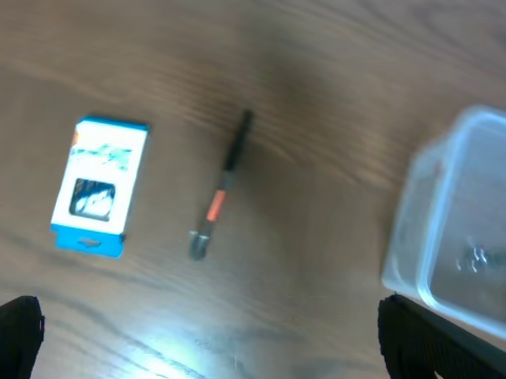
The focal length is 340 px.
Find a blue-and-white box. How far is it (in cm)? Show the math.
Pixel: (109, 140)
Endpoints: (83, 251), (111, 120)
Apparent size = sqrt((111 - 83)^2 + (251 - 120)^2) = 134 px
Actual size ≈ 15.1 cm
Distance = focal length * actual size / apparent size = 340 * 15.1 / 134 = 38.3 cm
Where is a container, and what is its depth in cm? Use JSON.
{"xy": [474, 199], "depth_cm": 39.4}
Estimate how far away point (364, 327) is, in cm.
36.7
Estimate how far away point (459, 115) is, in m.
0.415
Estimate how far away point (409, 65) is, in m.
0.429
